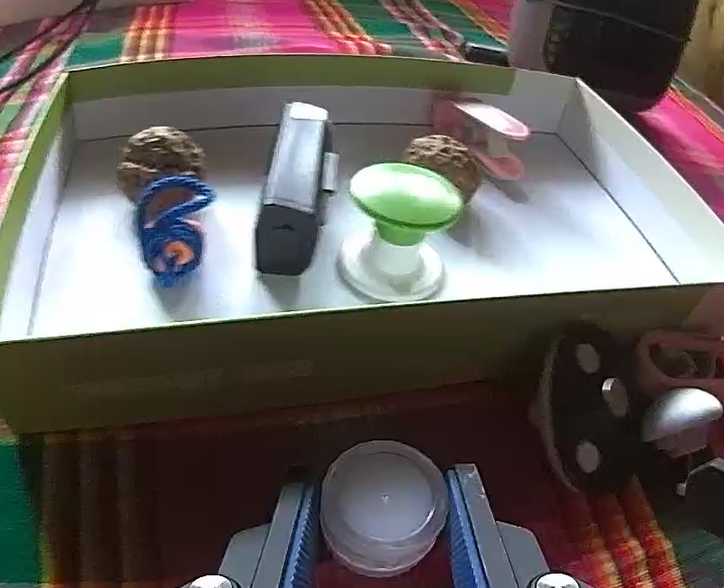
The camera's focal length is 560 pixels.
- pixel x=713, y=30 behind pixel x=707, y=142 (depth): 28 cm
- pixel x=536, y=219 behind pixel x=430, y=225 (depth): 6 cm
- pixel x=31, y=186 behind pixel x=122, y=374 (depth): 4 cm
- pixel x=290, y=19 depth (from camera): 36 cm
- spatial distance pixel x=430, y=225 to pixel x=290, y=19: 28 cm
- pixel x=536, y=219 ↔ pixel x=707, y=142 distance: 24 cm
